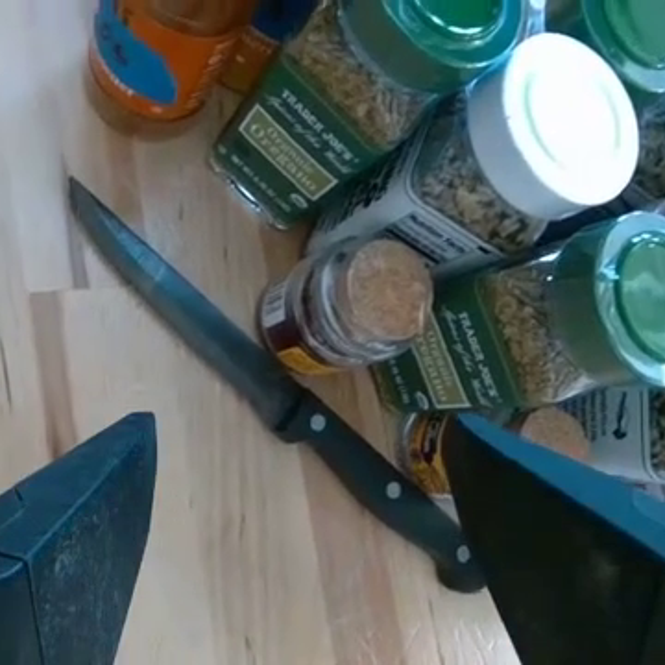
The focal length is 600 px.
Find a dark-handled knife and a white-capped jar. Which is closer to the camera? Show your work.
Dark-handled knife: at (300, 418), depth ≈ 21.3 cm
White-capped jar: at (514, 159), depth ≈ 14.1 cm
Depths: 14.1 < 21.3
Answer: white-capped jar
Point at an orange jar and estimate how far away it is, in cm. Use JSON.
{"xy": [165, 39], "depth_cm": 17.4}
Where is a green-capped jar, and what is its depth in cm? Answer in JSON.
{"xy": [381, 54], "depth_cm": 14.2}
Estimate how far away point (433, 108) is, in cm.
15.9
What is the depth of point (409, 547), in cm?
23.2
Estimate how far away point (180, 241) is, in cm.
21.9
